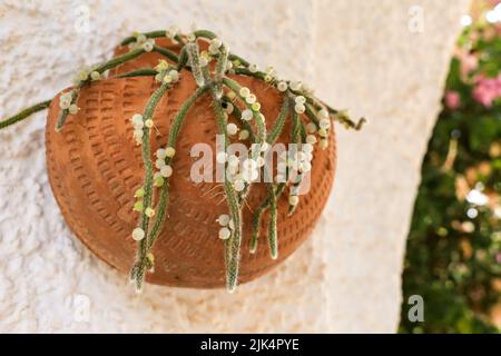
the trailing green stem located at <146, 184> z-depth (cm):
90
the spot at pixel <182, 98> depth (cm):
95
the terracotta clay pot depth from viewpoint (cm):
93
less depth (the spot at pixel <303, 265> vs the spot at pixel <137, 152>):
spot at pixel <137, 152>
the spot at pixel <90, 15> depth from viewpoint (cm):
107
